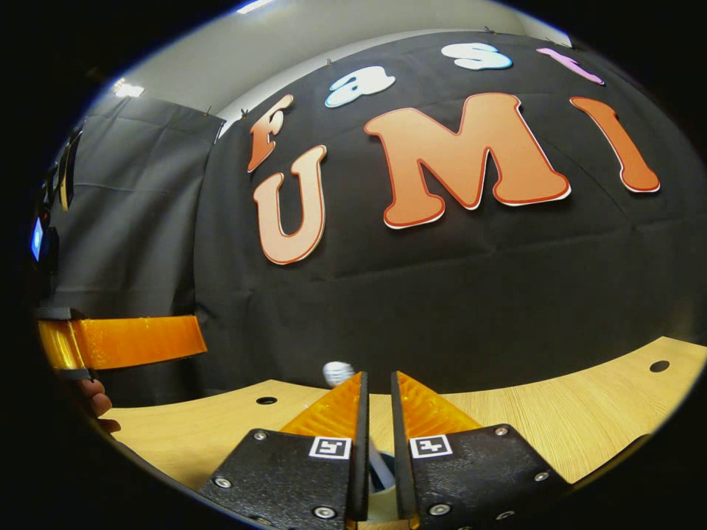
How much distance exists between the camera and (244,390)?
462mm

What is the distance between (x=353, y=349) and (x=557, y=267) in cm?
41.6

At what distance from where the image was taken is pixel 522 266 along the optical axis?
29.4cm

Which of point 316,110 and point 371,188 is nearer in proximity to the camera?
point 371,188

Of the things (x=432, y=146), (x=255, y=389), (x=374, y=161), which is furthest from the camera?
(x=255, y=389)

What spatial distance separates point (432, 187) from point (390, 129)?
17.6cm

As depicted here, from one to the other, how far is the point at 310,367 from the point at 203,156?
1021 mm

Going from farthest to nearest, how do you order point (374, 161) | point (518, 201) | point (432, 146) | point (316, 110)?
1. point (316, 110)
2. point (374, 161)
3. point (432, 146)
4. point (518, 201)

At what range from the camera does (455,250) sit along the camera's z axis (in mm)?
351

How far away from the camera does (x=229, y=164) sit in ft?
2.40

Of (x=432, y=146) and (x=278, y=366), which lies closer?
(x=432, y=146)

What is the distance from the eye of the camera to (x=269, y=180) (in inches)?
23.91

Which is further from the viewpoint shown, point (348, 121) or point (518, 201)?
point (348, 121)

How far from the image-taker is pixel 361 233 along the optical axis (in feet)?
1.44

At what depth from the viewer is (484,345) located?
32.6 cm

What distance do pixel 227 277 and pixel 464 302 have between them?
67.4cm

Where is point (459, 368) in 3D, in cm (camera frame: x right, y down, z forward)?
(18.4, 20.7, 34.5)

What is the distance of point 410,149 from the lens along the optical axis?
0.38 meters

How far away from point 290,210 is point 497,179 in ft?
1.50

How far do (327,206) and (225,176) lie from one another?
547mm

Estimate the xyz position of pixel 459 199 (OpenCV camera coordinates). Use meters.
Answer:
(0.169, -0.122, 0.341)

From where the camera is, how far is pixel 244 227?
657mm

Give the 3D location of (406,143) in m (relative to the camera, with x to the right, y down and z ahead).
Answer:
(0.095, -0.261, 0.382)
